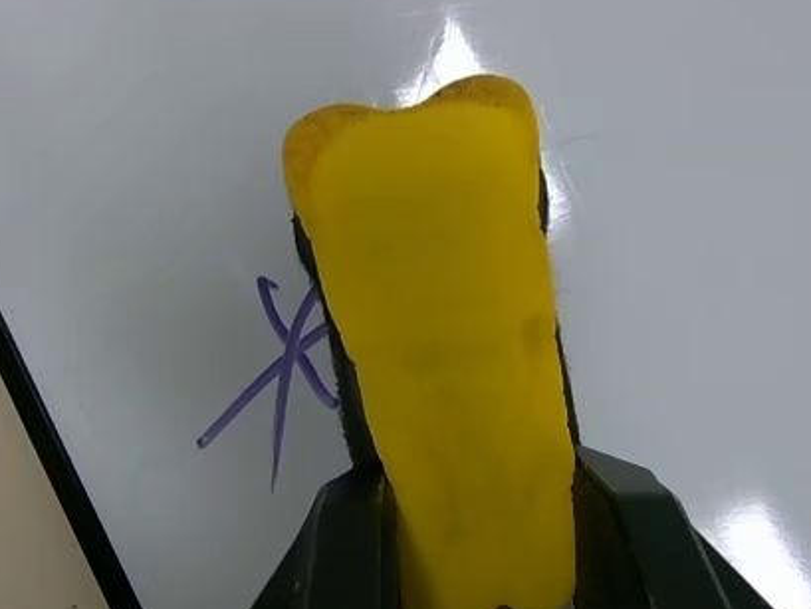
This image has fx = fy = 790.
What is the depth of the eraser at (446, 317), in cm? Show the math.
Physical size ≈ 5.9 cm
Edges: (403, 108), (507, 607)
Size in the image = sqrt((507 - 403)^2 + (607 - 108)^2) = 510 px
Depth = focal length * physical size / size in the image = 790 * 5.9 / 510 = 9.1 cm
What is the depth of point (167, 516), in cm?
13.0
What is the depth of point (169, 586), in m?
0.130
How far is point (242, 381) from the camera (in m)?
0.129
